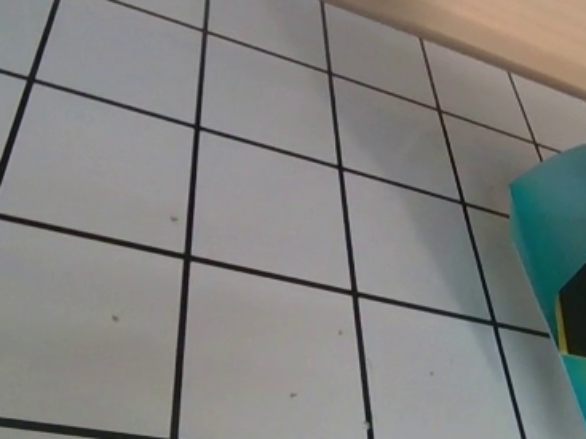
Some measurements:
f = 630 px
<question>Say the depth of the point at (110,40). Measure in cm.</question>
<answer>41.0 cm</answer>
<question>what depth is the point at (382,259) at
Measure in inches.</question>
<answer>15.4 in</answer>
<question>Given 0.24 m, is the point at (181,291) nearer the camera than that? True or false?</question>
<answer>false</answer>
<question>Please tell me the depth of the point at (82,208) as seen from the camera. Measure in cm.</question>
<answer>32.2 cm</answer>
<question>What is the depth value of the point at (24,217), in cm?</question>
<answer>30.4 cm</answer>
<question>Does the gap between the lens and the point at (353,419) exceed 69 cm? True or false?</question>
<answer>false</answer>
